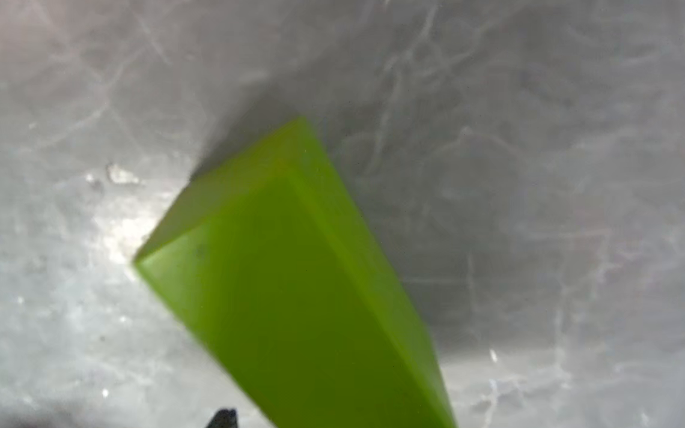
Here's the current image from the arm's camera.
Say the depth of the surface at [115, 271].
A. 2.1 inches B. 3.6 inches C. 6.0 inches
B.
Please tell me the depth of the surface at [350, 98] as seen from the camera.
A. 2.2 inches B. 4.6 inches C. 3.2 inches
C.
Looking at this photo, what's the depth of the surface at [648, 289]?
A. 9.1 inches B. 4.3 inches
B.
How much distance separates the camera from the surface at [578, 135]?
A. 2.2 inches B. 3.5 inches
B.
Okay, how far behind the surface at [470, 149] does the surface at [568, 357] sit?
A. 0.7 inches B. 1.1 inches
B.
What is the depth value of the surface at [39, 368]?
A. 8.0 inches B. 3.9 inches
B.
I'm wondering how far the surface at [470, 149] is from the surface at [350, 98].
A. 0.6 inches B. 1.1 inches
B.
